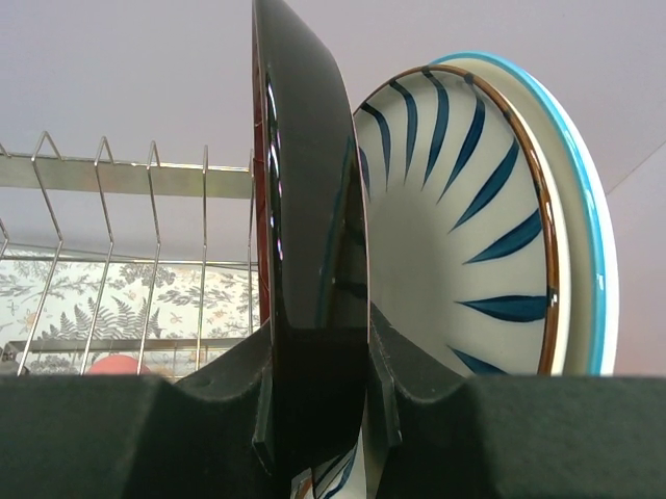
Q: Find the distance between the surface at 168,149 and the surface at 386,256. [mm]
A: 392 millimetres
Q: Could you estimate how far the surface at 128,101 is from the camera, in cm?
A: 44.0 centimetres
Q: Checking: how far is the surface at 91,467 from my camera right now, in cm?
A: 3.0 centimetres
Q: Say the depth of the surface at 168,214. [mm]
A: 582 millimetres
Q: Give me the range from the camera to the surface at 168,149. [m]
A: 0.493 metres
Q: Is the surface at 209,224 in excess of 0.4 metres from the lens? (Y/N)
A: Y
